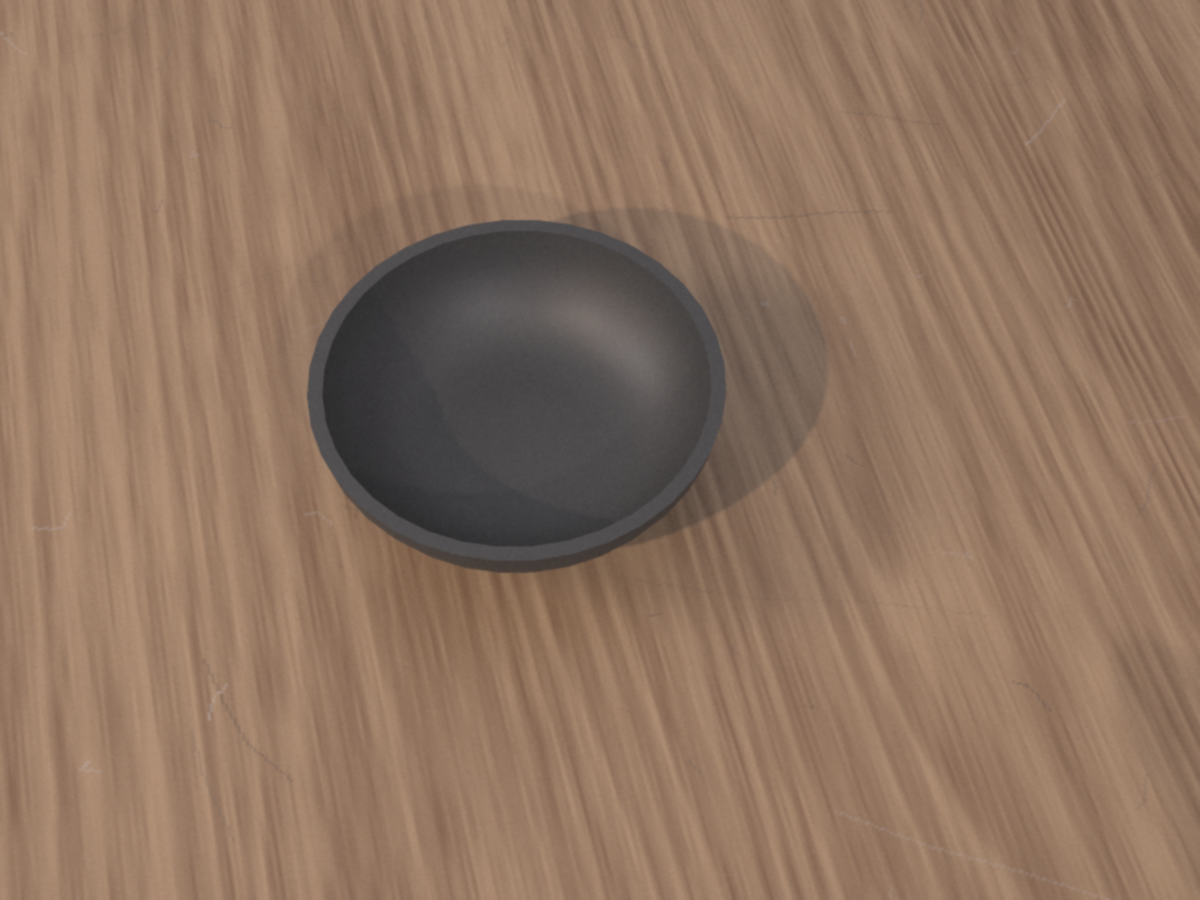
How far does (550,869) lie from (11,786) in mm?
102

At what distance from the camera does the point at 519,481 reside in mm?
379

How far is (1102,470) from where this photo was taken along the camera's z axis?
1.266 ft

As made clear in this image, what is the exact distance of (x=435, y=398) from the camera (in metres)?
0.390

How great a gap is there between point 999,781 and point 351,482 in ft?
0.441

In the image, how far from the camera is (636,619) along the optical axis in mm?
366

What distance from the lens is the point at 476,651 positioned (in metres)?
0.362

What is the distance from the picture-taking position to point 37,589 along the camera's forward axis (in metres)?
0.369

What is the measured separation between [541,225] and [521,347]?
27mm

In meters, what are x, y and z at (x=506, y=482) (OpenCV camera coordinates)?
(-0.019, 0.007, 0.379)

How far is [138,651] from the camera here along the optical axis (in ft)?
1.186

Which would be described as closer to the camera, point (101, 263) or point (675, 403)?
point (675, 403)

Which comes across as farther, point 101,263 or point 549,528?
point 101,263

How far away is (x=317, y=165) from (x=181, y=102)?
39 mm

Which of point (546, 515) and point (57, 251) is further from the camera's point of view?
point (57, 251)

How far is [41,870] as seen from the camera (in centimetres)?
33.7

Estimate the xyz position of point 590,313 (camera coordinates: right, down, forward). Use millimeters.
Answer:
(-2, -29, 395)
